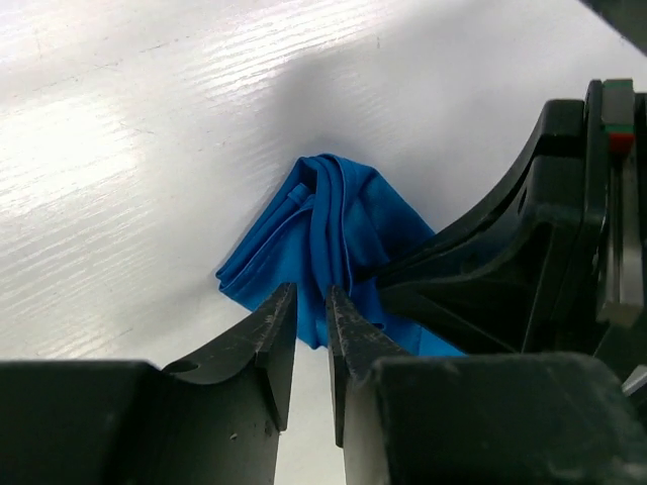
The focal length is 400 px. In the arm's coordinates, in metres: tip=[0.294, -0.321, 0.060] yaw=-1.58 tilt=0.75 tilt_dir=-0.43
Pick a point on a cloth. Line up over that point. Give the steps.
Cloth: pixel (336, 222)
Going straight down, the gripper lands at: (285, 267)
Error right in the picture ≈ 0.021 m
Error up in the picture ≈ 0.021 m
Picture right, in the arm's axes = (cos(yaw), sin(yaw)) = (cos(-1.58), sin(-1.58)) = (-0.009, -1.000)
Picture up, in the arm's axes = (-sin(yaw), cos(yaw)) = (1.000, -0.009)
Move = error right × picture right + error up × picture up = 0.021 × (-0.009, -1.000) + 0.021 × (1.000, -0.009) = (0.021, -0.021) m
Goal = tip + move = (0.294, -0.321) + (0.021, -0.021) = (0.315, -0.342) m
Distance to move = √(0.021² + (-0.021)²) = 0.030 m
Lined up before moving (within 0.02 m)? 0.030 ≥ 0.02, so no
